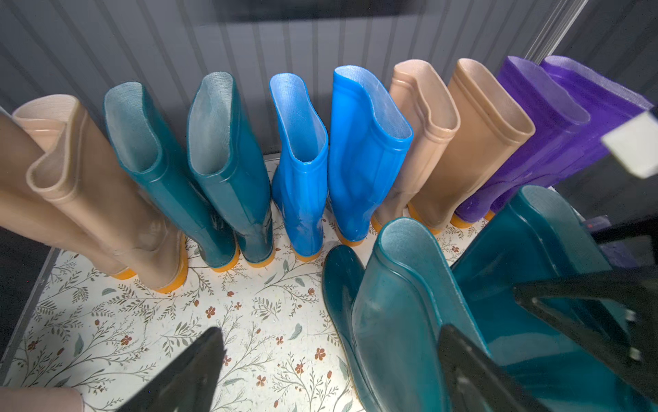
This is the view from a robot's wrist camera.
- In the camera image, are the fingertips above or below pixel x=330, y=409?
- Above.
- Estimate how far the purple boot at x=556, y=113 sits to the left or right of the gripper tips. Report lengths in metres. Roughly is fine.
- Right: 0.28 m.
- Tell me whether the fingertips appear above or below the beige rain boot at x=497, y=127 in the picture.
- Below.
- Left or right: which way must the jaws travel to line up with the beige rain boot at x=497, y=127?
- Right.
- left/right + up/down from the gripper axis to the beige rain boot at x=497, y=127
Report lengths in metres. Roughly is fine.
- Right: 0.21 m; up: 0.04 m.
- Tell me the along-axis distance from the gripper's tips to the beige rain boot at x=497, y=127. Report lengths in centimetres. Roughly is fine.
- 23 cm.
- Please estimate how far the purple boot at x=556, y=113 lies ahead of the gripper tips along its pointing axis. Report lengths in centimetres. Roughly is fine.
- 24 cm.
